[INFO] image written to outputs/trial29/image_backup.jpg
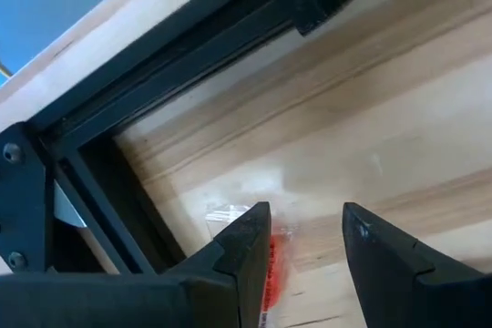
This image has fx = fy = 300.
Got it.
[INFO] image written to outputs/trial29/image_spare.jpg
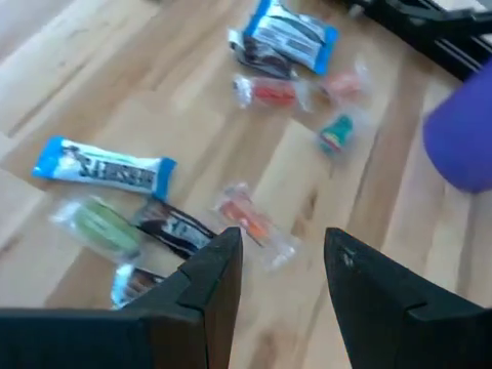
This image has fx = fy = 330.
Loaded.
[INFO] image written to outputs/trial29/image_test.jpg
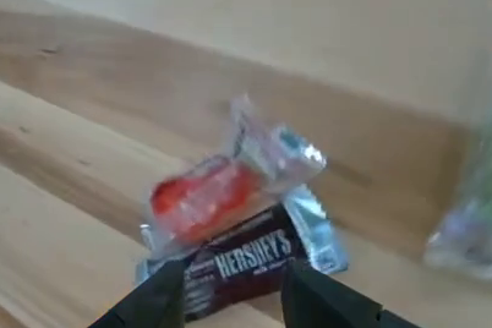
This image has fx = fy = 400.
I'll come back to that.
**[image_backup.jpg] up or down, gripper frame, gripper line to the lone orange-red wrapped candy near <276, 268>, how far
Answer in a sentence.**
Relative to where the jaws point in the wrist view, the lone orange-red wrapped candy near <276, 268> is 0.037 meters down.

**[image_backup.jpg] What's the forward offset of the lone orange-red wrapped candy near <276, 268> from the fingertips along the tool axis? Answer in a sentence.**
The gripper's remaining advance to be level with the lone orange-red wrapped candy near <276, 268> is 0.018 meters.

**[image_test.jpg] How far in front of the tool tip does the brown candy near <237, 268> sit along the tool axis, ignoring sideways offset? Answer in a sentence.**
The along-axis distance from the fingertips to the brown candy near <237, 268> works out to 0.033 meters.

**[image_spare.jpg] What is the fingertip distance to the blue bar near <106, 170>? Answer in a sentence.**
The blue bar near <106, 170> lies roughly 0.183 meters from the fingertips.

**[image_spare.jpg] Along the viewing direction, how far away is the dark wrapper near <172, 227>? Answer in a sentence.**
The dark wrapper near <172, 227> is at a depth of 0.243 meters.

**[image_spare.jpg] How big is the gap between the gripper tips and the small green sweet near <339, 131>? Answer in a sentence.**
Distance from the claw tips to the small green sweet near <339, 131> is estimated at 0.243 meters.

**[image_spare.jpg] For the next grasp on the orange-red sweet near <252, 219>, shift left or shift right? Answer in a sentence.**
The side of the gripper that the orange-red sweet near <252, 219> is on is the left.

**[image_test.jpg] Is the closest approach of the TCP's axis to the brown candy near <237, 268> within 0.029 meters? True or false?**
true

